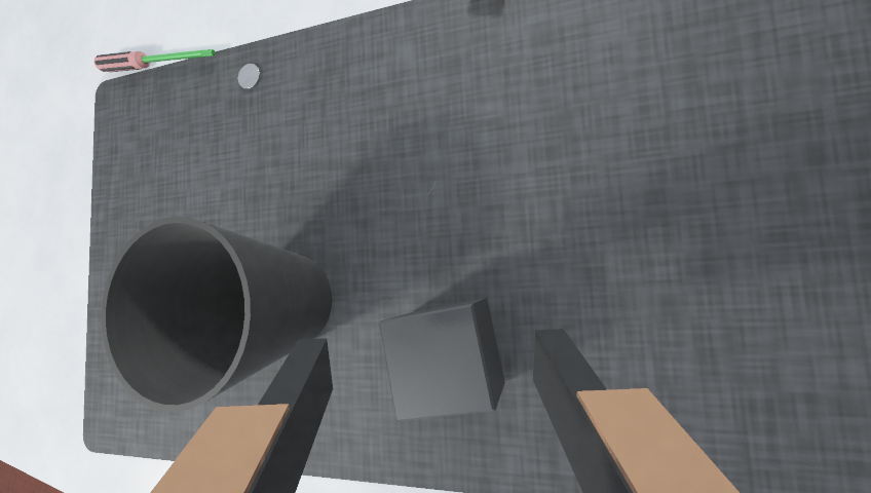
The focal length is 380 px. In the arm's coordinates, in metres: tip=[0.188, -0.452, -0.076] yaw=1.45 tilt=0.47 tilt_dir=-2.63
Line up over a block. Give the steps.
Block: pixel (443, 362)
Spot straight below the gripper: (446, 347)
Gap right in the image ≈ -0.001 m
Gap up in the image ≈ -0.006 m
Image right, in the arm's axes = (cos(yaw), sin(yaw)) = (cos(1.45), sin(1.45)) = (0.121, 0.993)
Image up, in the arm's axes = (-sin(yaw), cos(yaw)) = (-0.993, 0.121)
Move = gap right · image right + gap up · image up = -0.001 · (0.121, 0.993) + (-0.006) · (-0.993, 0.121) = (0.006, -0.002) m
Target = tip + move = (0.188, -0.452) + (0.006, -0.002) = (0.194, -0.454) m
Distance to move = √(0.006² + (-0.002)²) = 0.006 m
Lined up to begin with (within 0.02 m)? 0.006 < 0.02, so yes
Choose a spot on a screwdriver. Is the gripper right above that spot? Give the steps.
Screwdriver: pixel (142, 60)
Spot straight below the gripper: (446, 347)
Gap right in the image ≈ -0.258 m
Gap up in the image ≈ 0.220 m
Image right, in the arm's axes = (cos(yaw), sin(yaw)) = (cos(1.45), sin(1.45)) = (0.121, 0.993)
Image up, in the arm's axes = (-sin(yaw), cos(yaw)) = (-0.993, 0.121)
Move = gap right · image right + gap up · image up = -0.258 · (0.121, 0.993) + 0.220 · (-0.993, 0.121) = (-0.250, -0.230) m
Target = tip + move = (0.188, -0.452) + (-0.250, -0.230) = (-0.062, -0.682) m
Distance to move = √((-0.250)² + (-0.230)²) = 0.340 m
Lined up (within 0.02 m)? 0.340 ≥ 0.02, so no
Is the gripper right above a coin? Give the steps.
Coin: pixel (249, 76)
Spot straight below the gripper: (446, 347)
Gap right in the image ≈ -0.158 m
Gap up in the image ≈ 0.191 m
Image right, in the arm's axes = (cos(yaw), sin(yaw)) = (cos(1.45), sin(1.45)) = (0.121, 0.993)
Image up, in the arm's axes = (-sin(yaw), cos(yaw)) = (-0.993, 0.121)
Move = gap right · image right + gap up · image up = -0.158 · (0.121, 0.993) + 0.191 · (-0.993, 0.121) = (-0.209, -0.134) m
Target = tip + move = (0.188, -0.452) + (-0.209, -0.134) = (-0.021, -0.586) m
Distance to move = √((-0.209)² + (-0.134)²) = 0.248 m
Lined up (within 0.02 m)? 0.248 ≥ 0.02, so no
